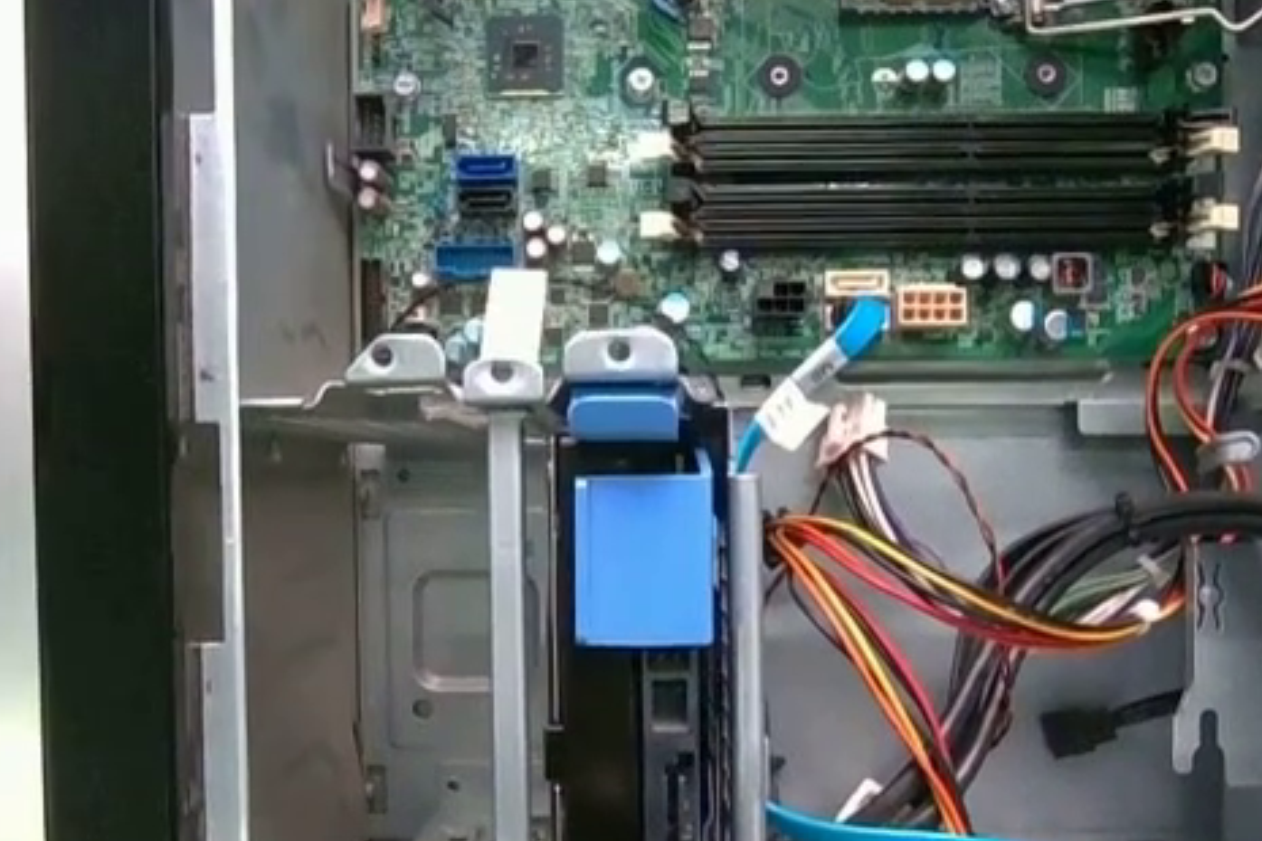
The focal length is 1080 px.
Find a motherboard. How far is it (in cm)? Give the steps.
Position in the image: (723, 82)
Opposite edges: (354, 105), (1214, 105)
Apparent span = 1214 - 354 = 860 px
Actual span ≈ 24.1 cm
Distance = focal length × actual span / apparent span = 1080 × 24.1 / 860 = 30.3 cm
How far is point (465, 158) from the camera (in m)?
0.296
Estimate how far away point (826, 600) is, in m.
0.270
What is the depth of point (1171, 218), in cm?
29.1
